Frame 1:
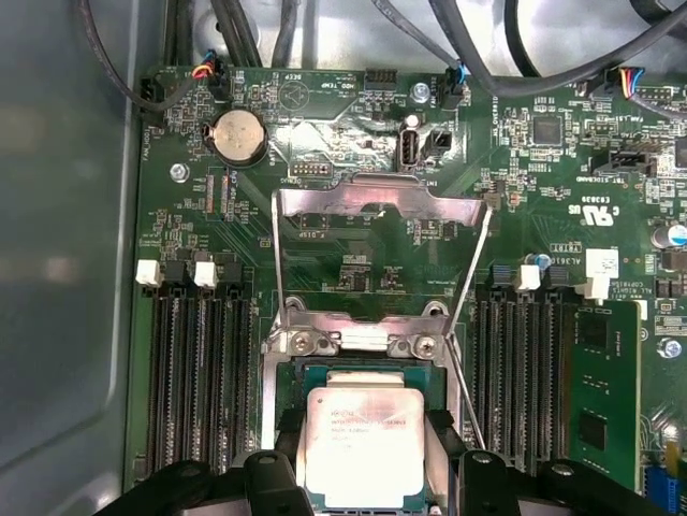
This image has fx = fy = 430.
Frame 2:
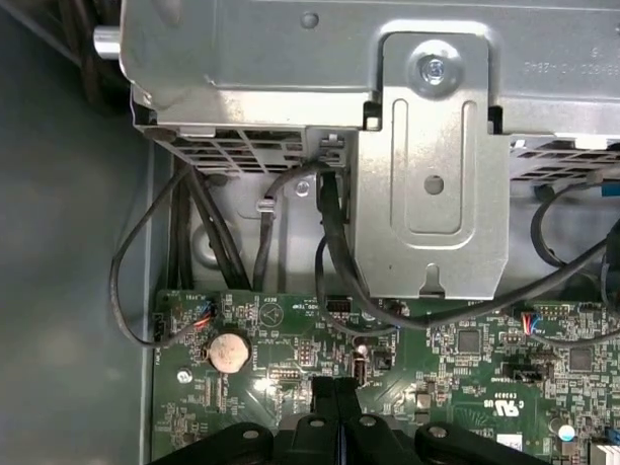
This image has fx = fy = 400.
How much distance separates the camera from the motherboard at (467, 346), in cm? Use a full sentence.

The estimated depth of the motherboard at (467, 346) from the camera is 20.4 cm.

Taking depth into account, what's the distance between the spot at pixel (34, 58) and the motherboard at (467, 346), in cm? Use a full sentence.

Measured in 3D, the distance from the spot at pixel (34, 58) to the motherboard at (467, 346) is 21.3 cm.

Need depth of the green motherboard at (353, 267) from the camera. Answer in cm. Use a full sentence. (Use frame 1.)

The green motherboard at (353, 267) is at a depth of 16.6 cm.

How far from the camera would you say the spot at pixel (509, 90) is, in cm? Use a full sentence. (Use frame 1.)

The spot at pixel (509, 90) has a depth from the camera of 15.9 cm.

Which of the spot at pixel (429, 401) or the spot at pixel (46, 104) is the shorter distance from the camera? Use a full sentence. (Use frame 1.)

Weighing the spot at pixel (429, 401) against the spot at pixel (46, 104) for camera distance, the nearer is the spot at pixel (46, 104).

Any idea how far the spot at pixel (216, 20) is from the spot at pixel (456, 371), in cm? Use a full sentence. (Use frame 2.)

The direct distance between the spot at pixel (216, 20) and the spot at pixel (456, 371) works out to 19.0 cm.

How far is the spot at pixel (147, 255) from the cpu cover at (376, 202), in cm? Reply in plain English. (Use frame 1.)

Straight-line distance, the spot at pixel (147, 255) to the cpu cover at (376, 202): 9.2 cm.

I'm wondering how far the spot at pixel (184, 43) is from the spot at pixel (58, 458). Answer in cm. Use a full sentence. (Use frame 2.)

The spot at pixel (58, 458) and the spot at pixel (184, 43) are 14.4 cm apart.

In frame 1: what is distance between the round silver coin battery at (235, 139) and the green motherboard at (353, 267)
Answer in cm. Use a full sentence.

Going straight from the round silver coin battery at (235, 139) to the green motherboard at (353, 267) covers 6.7 cm.

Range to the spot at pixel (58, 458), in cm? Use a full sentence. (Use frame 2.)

The spot at pixel (58, 458) appears at a camera distance of 13.3 cm.

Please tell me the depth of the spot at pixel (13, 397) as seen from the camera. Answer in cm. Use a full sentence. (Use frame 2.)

Relative to the camera, the spot at pixel (13, 397) sits at a depth of 11.1 cm.

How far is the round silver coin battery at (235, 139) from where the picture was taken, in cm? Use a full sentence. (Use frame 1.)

Looking through the camera, the round silver coin battery at (235, 139) is about 16.3 cm away.

